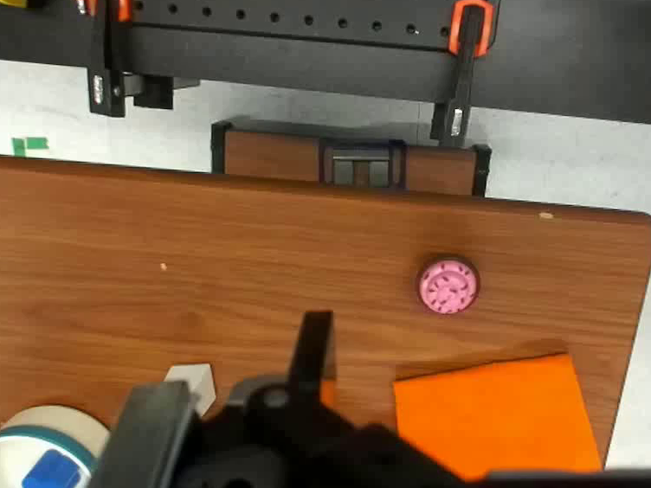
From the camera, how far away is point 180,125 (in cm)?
130.8

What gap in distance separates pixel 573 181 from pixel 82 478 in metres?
1.003

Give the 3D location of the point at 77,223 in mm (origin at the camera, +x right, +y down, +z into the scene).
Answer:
(-200, -16, 547)

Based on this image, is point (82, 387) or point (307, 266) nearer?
point (307, 266)

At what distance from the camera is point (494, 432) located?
21.41 inches

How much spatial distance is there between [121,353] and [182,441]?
503 millimetres

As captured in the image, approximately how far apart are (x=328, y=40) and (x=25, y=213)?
283mm

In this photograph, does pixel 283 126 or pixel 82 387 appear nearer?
pixel 82 387

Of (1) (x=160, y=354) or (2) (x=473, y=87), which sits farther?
(1) (x=160, y=354)

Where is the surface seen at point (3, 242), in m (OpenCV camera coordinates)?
(-0.263, 0.000, 0.559)

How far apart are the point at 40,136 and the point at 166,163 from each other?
10.07 inches

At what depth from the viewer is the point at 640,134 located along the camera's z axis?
3.835 ft

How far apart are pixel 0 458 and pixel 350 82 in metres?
0.456

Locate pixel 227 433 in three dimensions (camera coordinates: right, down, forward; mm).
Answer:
(-17, 34, 115)

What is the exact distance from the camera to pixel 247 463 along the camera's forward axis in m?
0.111

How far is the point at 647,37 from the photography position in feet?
1.507

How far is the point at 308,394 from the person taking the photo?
0.119 meters

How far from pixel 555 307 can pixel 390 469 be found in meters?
0.467

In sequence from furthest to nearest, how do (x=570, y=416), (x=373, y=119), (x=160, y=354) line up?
(x=373, y=119)
(x=160, y=354)
(x=570, y=416)

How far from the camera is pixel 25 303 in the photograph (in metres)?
0.574

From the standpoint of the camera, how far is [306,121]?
4.147 feet

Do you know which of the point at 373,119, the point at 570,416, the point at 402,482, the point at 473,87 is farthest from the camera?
the point at 373,119

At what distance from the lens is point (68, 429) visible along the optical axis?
0.579 metres
